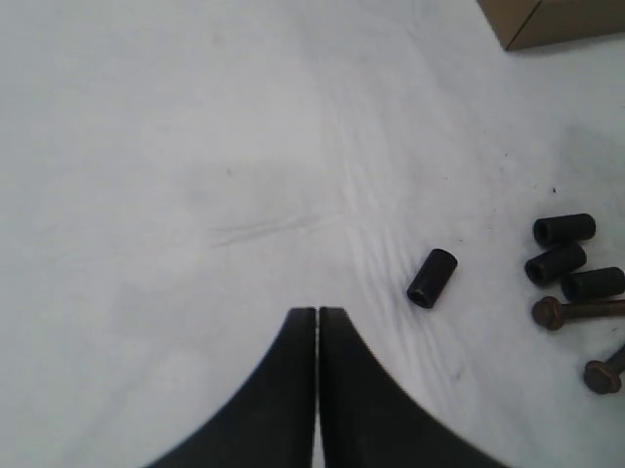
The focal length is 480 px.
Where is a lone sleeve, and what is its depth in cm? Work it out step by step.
Location: (432, 279)
Endpoints: (416, 304), (448, 252)
Apparent span = √((448 - 416)² + (304 - 252)²) = 61 px
Real span ≈ 3.7 cm
Distance from the camera = focal length × real span / apparent span = 480 × 3.7 / 61 = 29.1 cm
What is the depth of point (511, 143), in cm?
35.0
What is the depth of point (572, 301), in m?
0.30
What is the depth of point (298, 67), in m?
0.35
